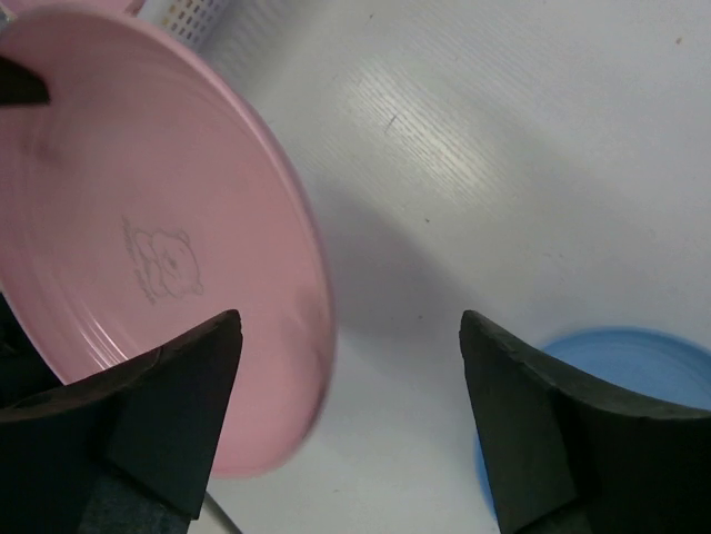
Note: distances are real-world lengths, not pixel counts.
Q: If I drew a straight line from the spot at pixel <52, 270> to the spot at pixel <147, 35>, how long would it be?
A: About 146 millimeters apart.
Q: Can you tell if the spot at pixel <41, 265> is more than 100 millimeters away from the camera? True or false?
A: True.
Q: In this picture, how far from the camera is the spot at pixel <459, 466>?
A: About 359 millimeters from the camera.
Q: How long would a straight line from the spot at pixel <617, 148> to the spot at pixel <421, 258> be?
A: Roughly 162 millimeters.
